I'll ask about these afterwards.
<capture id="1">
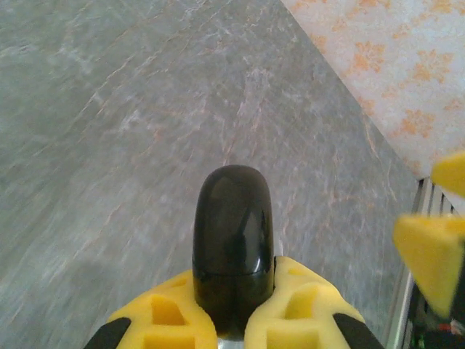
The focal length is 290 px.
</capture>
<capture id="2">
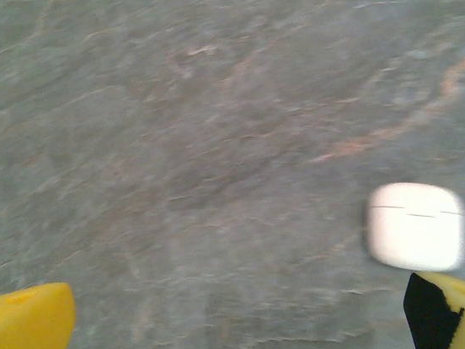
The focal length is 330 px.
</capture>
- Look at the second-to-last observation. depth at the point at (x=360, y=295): 310 mm
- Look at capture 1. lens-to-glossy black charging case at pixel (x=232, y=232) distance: 66 mm
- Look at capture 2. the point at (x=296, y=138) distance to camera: 215 mm
